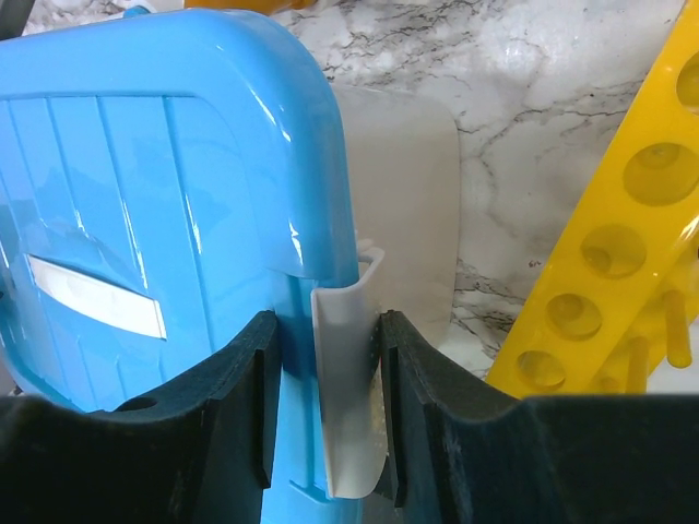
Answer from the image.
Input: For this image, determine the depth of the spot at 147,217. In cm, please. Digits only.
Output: 17.0
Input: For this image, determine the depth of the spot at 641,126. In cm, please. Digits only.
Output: 14.5
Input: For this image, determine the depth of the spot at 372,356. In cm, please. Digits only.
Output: 14.3
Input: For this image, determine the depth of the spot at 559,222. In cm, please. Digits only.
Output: 25.4
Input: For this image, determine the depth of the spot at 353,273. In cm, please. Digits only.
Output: 13.5
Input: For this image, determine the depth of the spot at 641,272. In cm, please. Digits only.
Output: 16.0
